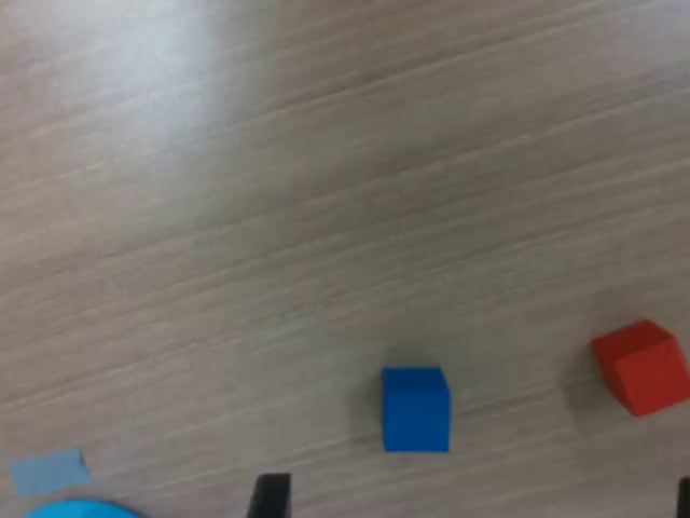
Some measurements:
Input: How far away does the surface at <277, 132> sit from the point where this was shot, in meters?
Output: Around 0.262 meters.
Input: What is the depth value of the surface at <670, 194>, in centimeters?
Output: I'd say 26.5 centimeters.
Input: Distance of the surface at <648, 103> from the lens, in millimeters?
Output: The camera is 259 millimeters from the surface at <648, 103>.
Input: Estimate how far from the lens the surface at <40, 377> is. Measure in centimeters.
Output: The surface at <40, 377> sits about 28.1 centimeters away.
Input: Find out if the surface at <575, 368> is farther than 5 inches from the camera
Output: yes
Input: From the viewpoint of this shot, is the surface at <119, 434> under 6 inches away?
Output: no
